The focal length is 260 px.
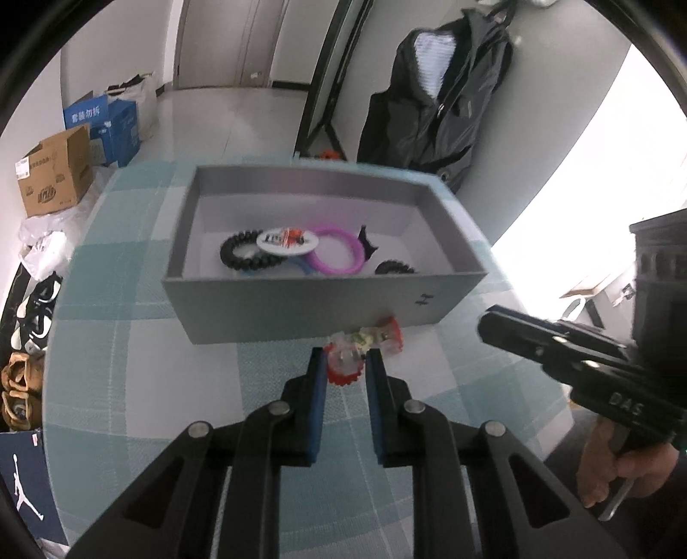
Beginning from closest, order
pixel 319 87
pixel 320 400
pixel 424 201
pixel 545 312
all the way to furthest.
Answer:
pixel 320 400
pixel 424 201
pixel 545 312
pixel 319 87

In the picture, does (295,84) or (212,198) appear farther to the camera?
(295,84)

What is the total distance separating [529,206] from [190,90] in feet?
7.93

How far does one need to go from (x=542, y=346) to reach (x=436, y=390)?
0.08 m

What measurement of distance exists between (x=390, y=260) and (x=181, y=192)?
20.5 cm

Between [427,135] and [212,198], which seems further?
[427,135]

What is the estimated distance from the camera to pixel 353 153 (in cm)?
103.4

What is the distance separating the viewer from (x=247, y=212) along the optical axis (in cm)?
18.1

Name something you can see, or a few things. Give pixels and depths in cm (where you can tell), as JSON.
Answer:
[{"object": "purple ring", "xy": [339, 257]}, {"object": "black bead bracelet", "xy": [241, 256]}, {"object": "dark jacket", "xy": [434, 103], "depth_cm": 32.7}, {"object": "grey open box", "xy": [301, 305], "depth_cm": 12.9}, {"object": "round badge", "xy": [287, 239], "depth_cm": 17.0}]

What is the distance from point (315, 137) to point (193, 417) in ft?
4.63

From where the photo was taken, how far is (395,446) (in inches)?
2.58

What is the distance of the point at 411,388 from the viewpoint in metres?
0.16

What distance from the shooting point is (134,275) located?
14.6cm

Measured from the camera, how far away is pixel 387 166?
0.44 metres

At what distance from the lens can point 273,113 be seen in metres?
1.34

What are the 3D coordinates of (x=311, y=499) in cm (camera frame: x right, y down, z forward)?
(-1.7, 10.9, 10.8)

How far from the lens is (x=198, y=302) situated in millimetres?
106

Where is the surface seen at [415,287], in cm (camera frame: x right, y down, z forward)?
(3.9, -0.3, 14.0)
